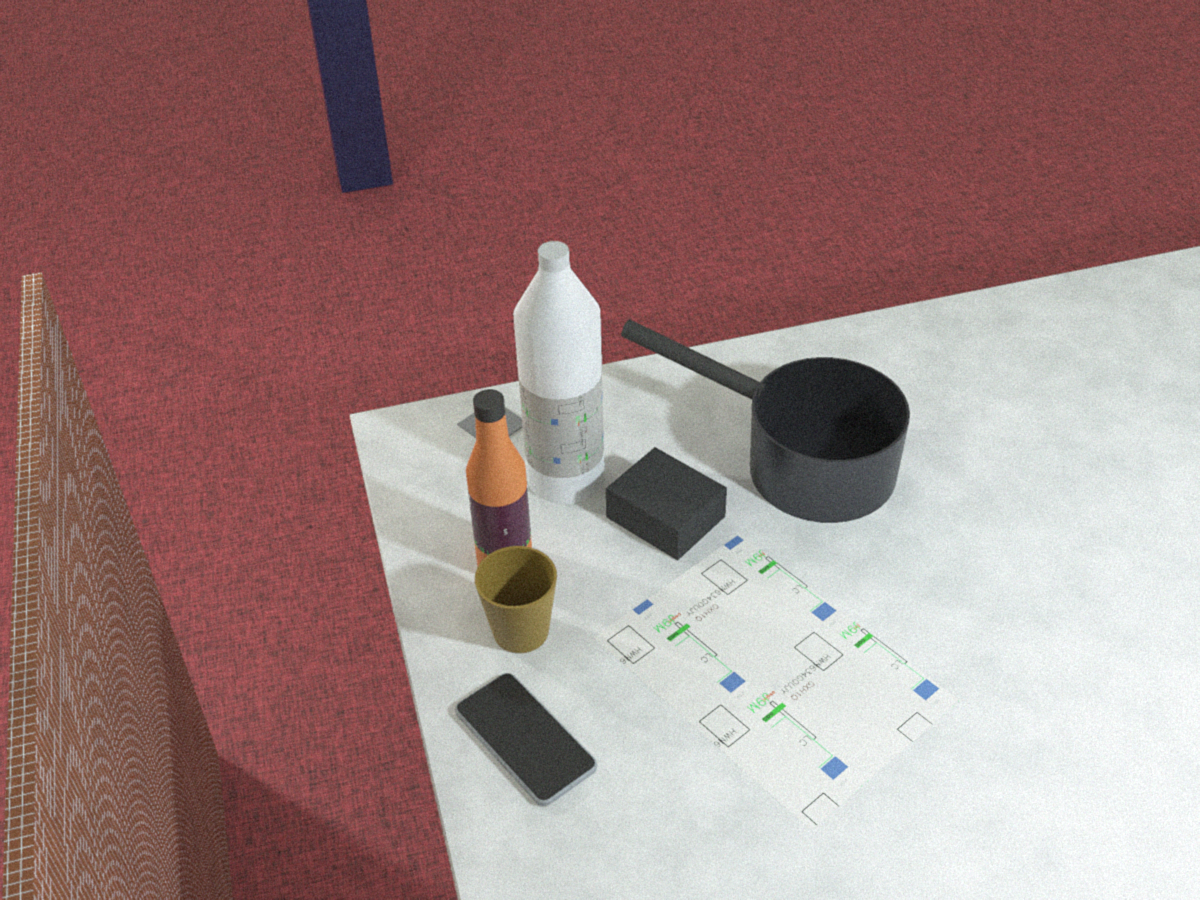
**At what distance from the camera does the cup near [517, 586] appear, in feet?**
4.7

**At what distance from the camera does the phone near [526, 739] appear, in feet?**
4.4

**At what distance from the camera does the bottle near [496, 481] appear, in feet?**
4.5

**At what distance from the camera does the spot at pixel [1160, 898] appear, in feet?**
4.0

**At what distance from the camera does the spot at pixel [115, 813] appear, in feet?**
4.1

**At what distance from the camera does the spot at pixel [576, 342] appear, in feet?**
4.6

